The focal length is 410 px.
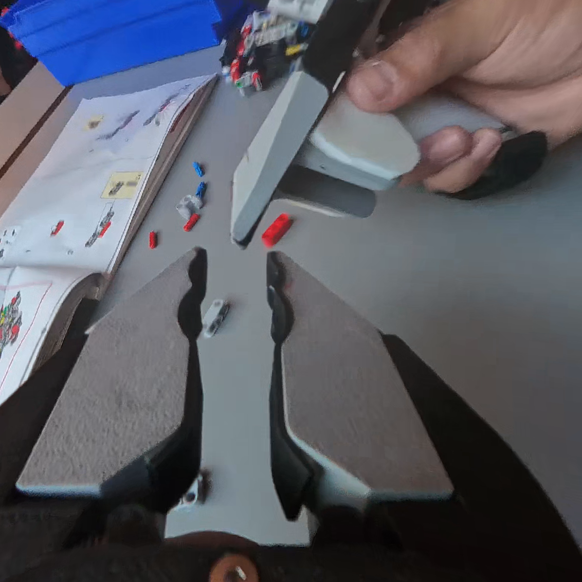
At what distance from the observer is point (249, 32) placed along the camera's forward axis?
0.394 meters

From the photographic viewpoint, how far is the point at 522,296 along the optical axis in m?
0.205

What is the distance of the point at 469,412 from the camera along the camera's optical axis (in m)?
0.081

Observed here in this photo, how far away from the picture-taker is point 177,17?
437 millimetres

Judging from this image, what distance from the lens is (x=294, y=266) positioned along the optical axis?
12.2 centimetres

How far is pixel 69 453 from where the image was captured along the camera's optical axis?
6.4 centimetres

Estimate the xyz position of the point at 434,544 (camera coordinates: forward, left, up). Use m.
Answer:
(0.060, -0.019, -0.035)

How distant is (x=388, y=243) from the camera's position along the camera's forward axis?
0.797 ft

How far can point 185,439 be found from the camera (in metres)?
0.070

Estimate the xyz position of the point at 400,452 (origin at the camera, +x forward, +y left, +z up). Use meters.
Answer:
(0.072, -0.017, -0.027)

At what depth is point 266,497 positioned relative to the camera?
18.4 cm

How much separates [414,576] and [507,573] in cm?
1.5

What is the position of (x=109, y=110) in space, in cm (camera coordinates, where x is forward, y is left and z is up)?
(45.0, 21.1, 20.6)
